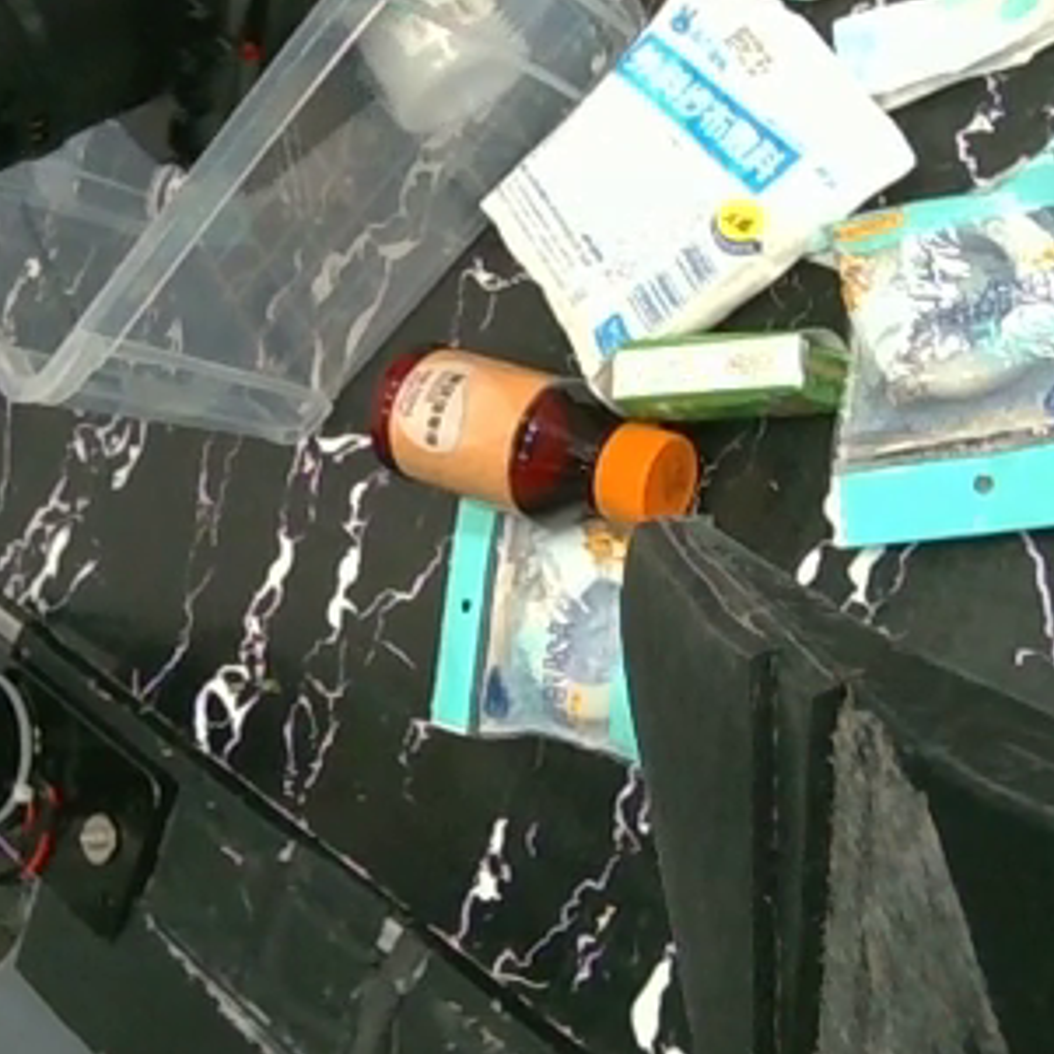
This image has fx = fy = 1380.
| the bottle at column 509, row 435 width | 4.1 cm |
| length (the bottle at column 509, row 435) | 10.1 cm |
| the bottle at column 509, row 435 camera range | 39.8 cm |
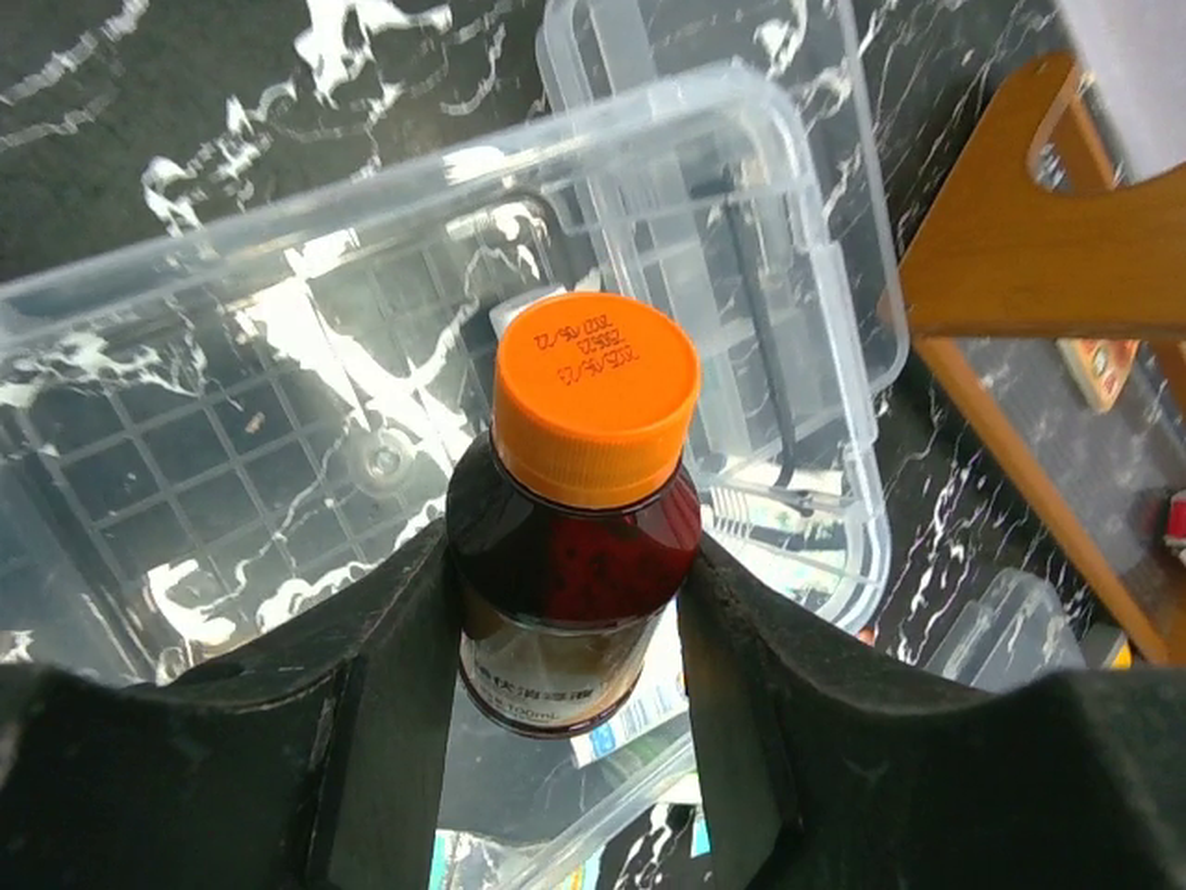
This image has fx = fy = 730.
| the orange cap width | 2.8 cm |
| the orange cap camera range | 10.1 cm |
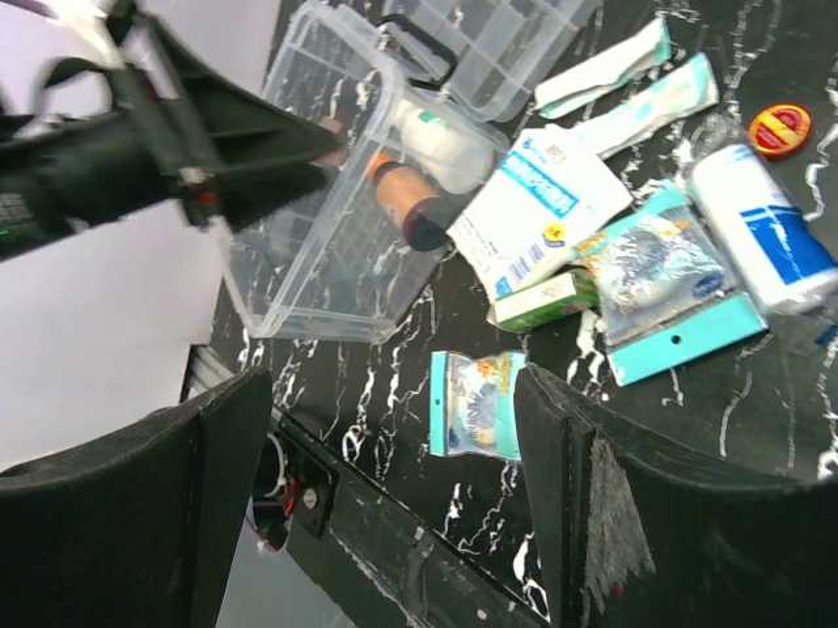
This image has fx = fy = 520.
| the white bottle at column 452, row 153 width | 3.4 cm |
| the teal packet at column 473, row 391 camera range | 36.0 cm |
